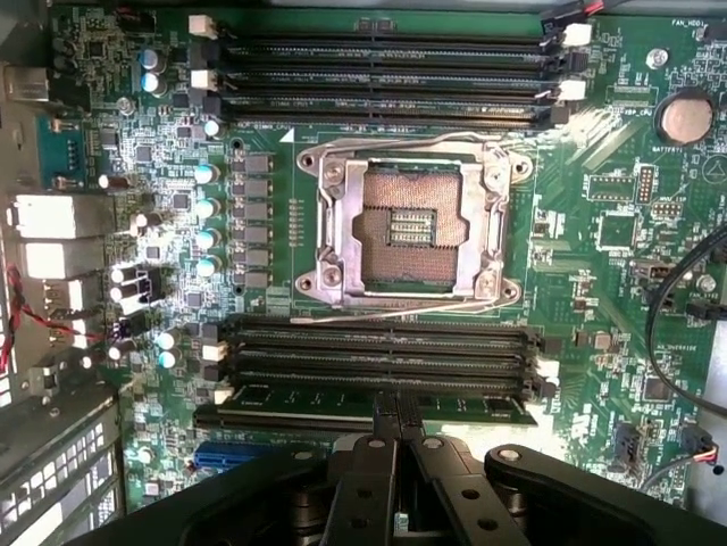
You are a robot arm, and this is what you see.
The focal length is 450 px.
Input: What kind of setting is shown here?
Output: Inside an open computer case
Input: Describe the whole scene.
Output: A green computer motherboard is seen from above, with a metal-framed processor socket in the middle and long black memory slots above and below it. Ports line the left side, and a few cables run along the edges. The black jaws of a gripper reach in from the bottom, near a green circuit board strip.
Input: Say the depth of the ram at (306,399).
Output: 19.9 centimeters
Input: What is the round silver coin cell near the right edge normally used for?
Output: It keeps the clock and basic settings powered when the computer is off.
